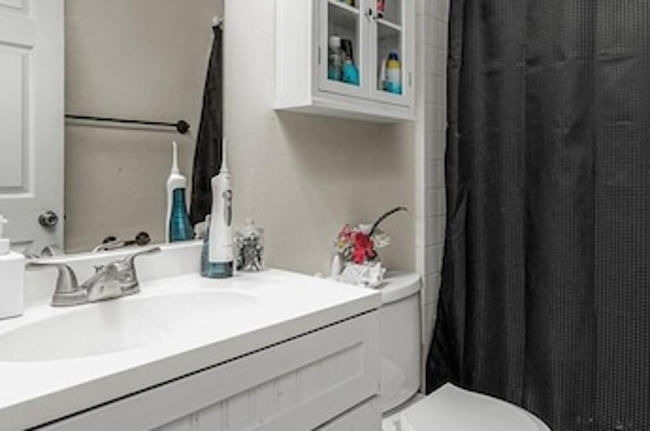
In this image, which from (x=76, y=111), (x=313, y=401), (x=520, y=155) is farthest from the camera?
(x=520, y=155)

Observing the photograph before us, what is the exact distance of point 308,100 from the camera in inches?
49.6

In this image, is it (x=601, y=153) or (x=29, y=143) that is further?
(x=601, y=153)

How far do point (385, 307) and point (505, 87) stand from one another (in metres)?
0.83

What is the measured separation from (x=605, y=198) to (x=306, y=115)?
0.93m

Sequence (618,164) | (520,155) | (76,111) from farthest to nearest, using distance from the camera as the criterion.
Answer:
(520,155)
(618,164)
(76,111)

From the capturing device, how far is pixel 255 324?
0.82 m

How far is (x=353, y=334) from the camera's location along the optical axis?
940 mm

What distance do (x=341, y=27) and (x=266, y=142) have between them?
1.30 feet

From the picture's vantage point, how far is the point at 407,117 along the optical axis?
1551mm

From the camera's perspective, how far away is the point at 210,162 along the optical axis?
1.25m

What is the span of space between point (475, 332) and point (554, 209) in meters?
0.52

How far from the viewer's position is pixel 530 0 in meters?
1.46

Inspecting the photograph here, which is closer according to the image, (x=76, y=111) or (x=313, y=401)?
(x=313, y=401)

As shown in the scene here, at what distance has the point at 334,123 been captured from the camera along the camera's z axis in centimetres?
155

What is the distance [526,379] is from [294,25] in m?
1.31

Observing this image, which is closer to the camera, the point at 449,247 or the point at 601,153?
the point at 601,153

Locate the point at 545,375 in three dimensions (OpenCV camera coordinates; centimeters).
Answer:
(72, 52, 150)

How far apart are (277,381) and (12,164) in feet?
2.11

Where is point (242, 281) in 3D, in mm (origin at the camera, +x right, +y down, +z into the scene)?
(-174, 145, 1177)

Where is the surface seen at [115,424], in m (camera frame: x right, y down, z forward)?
(-0.24, 0.24, 0.66)

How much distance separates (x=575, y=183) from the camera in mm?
1386

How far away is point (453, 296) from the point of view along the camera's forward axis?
1702 mm
